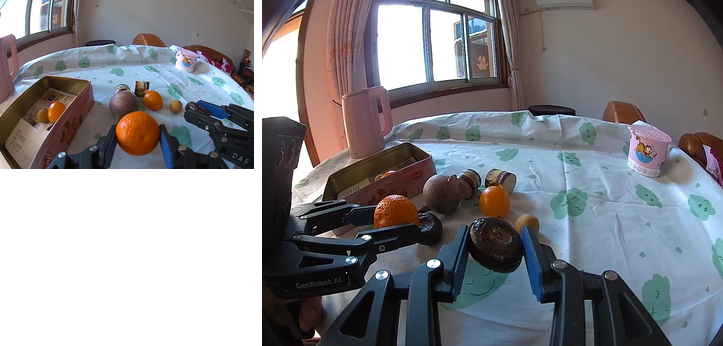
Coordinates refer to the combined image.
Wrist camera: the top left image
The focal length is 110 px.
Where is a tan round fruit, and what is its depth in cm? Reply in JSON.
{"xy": [175, 105], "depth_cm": 20.5}
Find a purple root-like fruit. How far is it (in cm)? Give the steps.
Location: (123, 105)
Endpoints: (109, 109), (134, 94)
Size in the image = sqrt((134 - 109)^2 + (109 - 94)^2) = 29 px
True size ≈ 4.5 cm
Depth = focal length * true size / size in the image = 110 * 4.5 / 29 = 17.1 cm
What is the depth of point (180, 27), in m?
2.061
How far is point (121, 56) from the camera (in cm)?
39.0
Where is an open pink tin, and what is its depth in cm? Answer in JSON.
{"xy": [70, 120], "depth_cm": 12.8}
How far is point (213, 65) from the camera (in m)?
1.951
